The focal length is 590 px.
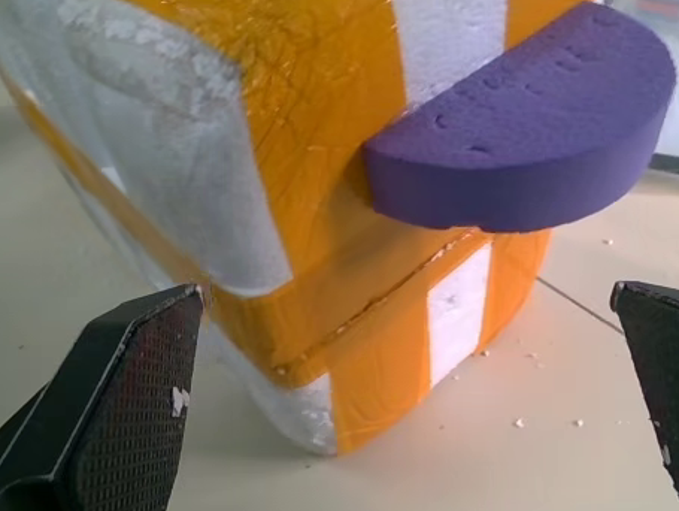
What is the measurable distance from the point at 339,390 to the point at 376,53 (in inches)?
4.38

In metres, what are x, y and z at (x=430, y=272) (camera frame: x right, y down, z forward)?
(0.028, 0.005, 0.186)

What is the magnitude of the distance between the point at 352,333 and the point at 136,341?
0.104m

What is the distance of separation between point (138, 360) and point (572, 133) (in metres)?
0.100

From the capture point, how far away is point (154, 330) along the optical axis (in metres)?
0.078

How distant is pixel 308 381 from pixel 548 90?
9.9 cm

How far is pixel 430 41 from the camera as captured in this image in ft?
0.415

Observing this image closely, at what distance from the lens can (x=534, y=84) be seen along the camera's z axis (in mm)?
139

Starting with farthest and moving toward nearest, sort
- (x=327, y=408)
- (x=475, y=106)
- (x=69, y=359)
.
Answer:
1. (x=327, y=408)
2. (x=475, y=106)
3. (x=69, y=359)

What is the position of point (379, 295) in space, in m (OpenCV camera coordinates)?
(0.012, 0.012, 0.172)

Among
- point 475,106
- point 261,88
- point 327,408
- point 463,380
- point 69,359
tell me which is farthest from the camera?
point 463,380

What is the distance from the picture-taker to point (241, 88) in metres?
0.102

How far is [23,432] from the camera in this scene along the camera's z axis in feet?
0.196

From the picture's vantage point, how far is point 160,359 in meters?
0.080

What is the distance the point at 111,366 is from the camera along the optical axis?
67mm

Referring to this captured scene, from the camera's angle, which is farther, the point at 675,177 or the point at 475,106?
the point at 675,177

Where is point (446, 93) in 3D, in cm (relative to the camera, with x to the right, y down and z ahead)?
(2.5, -3.7, 13.8)

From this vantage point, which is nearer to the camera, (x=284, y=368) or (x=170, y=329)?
(x=170, y=329)

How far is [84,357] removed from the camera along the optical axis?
0.069 metres

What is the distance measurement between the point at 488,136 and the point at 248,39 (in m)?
0.055

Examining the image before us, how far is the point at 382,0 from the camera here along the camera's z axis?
0.369 feet
